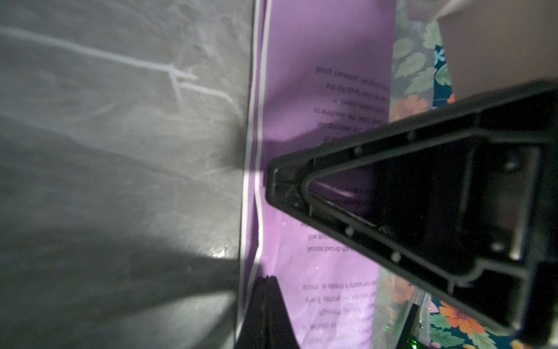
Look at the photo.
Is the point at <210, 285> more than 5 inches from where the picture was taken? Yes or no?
no
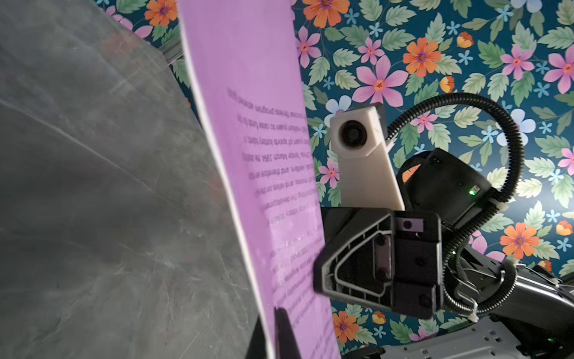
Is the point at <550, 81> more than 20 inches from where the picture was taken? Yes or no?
yes
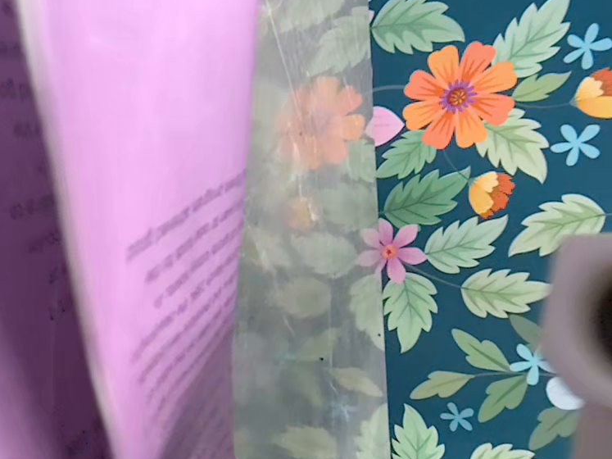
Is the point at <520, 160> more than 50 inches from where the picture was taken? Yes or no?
no
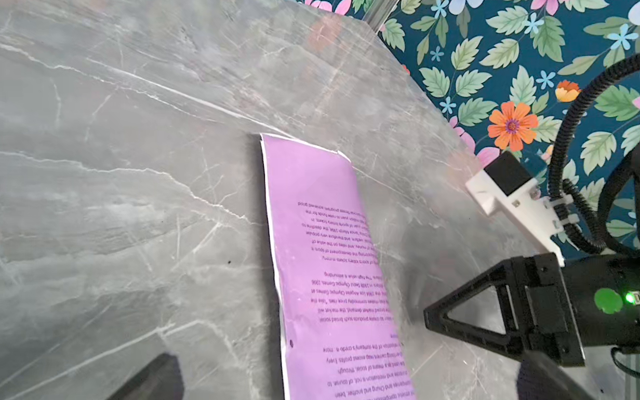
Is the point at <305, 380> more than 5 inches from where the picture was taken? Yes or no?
yes
